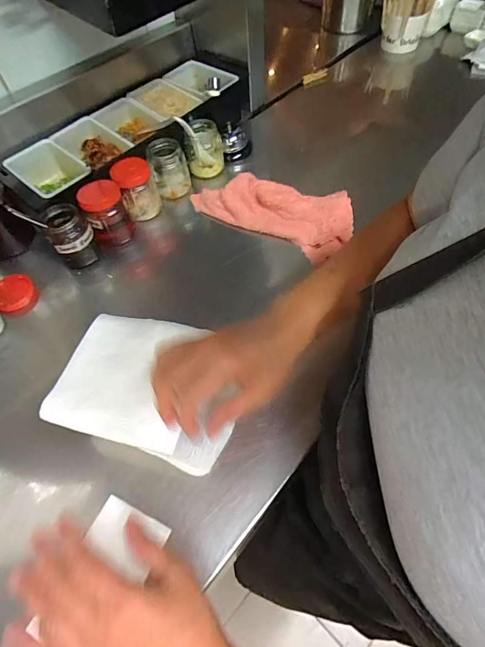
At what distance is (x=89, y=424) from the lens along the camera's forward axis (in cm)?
37.6

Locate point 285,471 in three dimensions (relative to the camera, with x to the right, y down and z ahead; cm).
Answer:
(4.8, 16.4, 41.6)

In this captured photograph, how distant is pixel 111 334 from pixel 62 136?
1.504 ft

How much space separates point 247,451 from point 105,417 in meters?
0.165

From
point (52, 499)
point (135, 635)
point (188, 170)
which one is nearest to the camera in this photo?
point (135, 635)

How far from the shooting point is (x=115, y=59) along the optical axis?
673 millimetres

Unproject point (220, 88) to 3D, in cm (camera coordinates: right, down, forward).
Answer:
(-4.1, -44.2, 67.6)

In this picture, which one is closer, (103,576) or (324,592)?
(103,576)

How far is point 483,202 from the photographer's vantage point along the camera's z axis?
0.713 ft

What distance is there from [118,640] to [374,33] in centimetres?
130.5

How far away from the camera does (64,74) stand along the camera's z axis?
646mm

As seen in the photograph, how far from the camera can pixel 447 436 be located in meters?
0.198

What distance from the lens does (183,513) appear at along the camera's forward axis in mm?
406

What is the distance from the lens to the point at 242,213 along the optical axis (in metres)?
0.629

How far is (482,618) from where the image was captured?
6.61 inches

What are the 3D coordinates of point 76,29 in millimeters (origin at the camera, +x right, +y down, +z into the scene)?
(-268, -476, 583)

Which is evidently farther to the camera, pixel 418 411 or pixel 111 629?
pixel 111 629

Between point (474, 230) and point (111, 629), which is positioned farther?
point (111, 629)

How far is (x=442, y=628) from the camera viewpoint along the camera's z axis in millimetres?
191

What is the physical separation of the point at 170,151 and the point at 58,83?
0.238 m

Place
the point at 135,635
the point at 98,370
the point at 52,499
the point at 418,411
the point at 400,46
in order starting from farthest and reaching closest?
the point at 400,46, the point at 52,499, the point at 98,370, the point at 135,635, the point at 418,411

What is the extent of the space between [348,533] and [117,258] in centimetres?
52.0

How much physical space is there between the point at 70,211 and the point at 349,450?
538mm
